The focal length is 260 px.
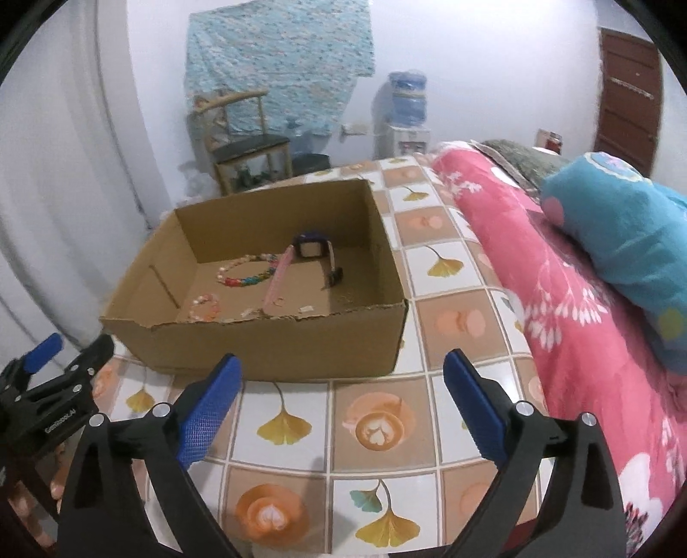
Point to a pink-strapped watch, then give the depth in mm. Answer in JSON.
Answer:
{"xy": [310, 249], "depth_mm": 372}

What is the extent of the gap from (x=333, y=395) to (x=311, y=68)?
1879mm

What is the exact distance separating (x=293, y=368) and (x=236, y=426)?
0.286 feet

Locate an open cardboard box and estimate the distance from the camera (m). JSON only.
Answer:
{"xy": [279, 344], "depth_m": 0.203}

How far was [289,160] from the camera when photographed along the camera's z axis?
127.5cm

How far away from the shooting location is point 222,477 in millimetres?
181

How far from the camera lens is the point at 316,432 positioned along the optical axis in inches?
8.57

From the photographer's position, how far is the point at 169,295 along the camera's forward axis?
1.042 ft

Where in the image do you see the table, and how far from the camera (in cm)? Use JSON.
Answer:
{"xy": [378, 429], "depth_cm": 21.5}

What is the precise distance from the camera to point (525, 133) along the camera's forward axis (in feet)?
4.89

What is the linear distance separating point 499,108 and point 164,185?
2.39 metres

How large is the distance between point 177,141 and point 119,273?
3.111 feet

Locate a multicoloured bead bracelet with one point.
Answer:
[247,275]

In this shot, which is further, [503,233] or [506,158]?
[506,158]

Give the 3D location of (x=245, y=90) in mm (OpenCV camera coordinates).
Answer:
(-657, -1334, 1370)

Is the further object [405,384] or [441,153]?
[441,153]

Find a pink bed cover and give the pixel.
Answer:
(571, 309)

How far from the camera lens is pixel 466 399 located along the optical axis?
3.31 inches

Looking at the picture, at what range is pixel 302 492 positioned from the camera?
175mm

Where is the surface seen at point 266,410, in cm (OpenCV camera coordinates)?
(-7.4, 12.6, 23.5)

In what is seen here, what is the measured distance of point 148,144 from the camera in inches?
42.62

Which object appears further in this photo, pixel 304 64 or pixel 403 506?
pixel 304 64

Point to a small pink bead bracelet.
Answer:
[206,307]
